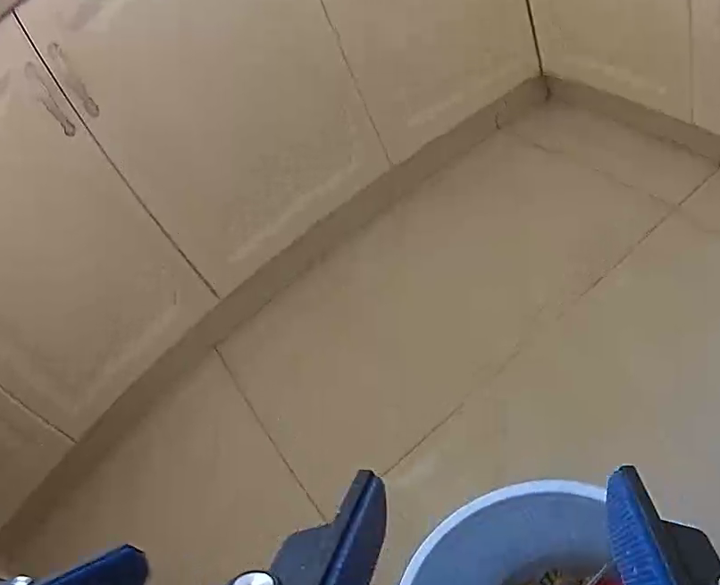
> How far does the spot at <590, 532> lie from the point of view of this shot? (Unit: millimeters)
around 437 millimeters
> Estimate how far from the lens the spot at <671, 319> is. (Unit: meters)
around 0.722 meters
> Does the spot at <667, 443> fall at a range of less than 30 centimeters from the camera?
no
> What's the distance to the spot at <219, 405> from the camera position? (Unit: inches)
around 38.6 inches
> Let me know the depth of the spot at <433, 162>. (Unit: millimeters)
around 1141 millimeters
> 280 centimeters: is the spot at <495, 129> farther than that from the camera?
no
